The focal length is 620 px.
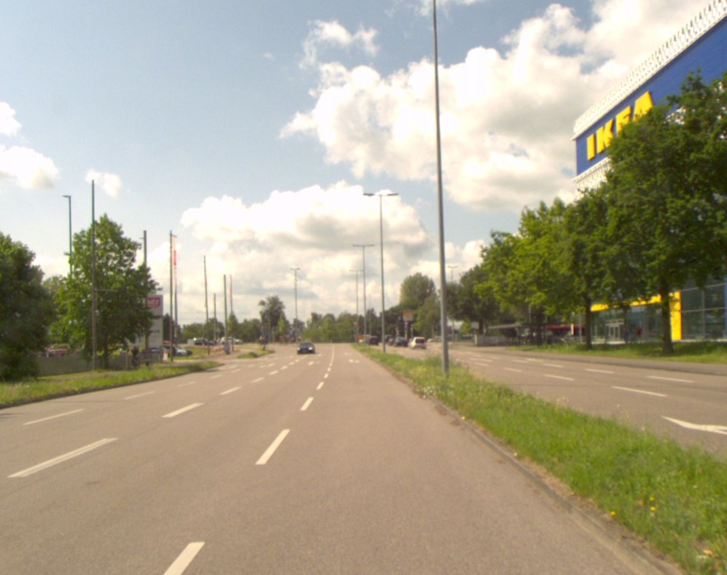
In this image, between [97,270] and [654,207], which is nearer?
[654,207]

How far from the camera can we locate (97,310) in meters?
36.2

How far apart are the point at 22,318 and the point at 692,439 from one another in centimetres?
2722

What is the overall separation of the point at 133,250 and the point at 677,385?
35.4 metres

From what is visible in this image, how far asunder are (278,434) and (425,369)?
373 inches

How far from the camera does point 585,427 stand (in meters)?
9.06

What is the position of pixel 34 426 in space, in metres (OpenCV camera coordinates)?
(-7.21, 3.08, 13.20)

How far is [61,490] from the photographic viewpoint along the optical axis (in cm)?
711

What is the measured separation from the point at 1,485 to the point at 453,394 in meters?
9.42

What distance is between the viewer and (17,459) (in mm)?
9376

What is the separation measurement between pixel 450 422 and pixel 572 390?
6.69m

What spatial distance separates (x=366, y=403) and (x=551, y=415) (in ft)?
21.0

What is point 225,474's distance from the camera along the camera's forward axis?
25.4 feet

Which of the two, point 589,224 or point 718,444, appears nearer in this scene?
point 718,444

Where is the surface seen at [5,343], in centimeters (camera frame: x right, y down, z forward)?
(-1622, 261, 2759)

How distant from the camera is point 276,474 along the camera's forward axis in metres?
7.60

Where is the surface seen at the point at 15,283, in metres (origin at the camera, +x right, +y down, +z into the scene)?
(-15.38, -0.11, 27.19)

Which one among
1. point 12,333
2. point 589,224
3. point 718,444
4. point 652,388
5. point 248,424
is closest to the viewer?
point 718,444

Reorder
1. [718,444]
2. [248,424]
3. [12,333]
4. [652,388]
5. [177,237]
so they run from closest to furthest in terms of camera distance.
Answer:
[718,444], [248,424], [652,388], [12,333], [177,237]

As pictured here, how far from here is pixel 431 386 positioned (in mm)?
16154

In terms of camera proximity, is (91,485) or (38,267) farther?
(38,267)

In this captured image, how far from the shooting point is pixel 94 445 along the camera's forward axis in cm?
1044

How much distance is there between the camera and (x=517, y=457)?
7.12 metres
